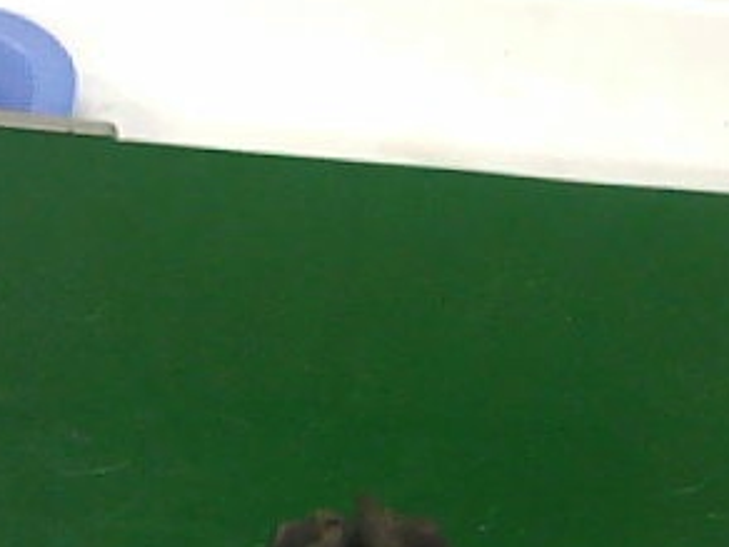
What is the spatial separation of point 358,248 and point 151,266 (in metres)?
0.061

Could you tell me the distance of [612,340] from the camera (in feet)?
1.174

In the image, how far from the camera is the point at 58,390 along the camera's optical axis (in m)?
0.319

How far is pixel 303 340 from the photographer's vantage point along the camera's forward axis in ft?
1.118

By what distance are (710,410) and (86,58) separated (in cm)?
27.0

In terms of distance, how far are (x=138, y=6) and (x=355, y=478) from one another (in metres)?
0.257

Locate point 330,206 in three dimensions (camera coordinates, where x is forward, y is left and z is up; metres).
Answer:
(0.369, 0.010, 0.020)

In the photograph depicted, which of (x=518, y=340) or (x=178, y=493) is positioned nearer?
(x=178, y=493)

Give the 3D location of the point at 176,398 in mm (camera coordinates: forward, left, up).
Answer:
(323, 50, -33)

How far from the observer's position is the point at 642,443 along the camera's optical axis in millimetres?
339

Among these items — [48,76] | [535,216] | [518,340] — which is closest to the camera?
[518,340]

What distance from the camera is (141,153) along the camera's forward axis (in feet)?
1.209

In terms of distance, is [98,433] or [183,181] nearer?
[98,433]

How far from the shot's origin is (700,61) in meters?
0.524

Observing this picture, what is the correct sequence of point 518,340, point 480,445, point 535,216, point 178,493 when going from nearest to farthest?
point 178,493, point 480,445, point 518,340, point 535,216

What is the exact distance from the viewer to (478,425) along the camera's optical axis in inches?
13.16

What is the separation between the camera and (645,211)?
0.388 metres

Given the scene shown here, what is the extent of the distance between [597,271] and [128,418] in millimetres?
148

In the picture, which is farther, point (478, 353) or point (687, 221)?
point (687, 221)

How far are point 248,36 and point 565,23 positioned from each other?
0.448 ft

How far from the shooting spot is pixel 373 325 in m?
0.348

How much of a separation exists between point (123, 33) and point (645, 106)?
0.212 meters

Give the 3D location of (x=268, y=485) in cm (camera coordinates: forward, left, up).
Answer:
(31.3, 2.5, -5.5)
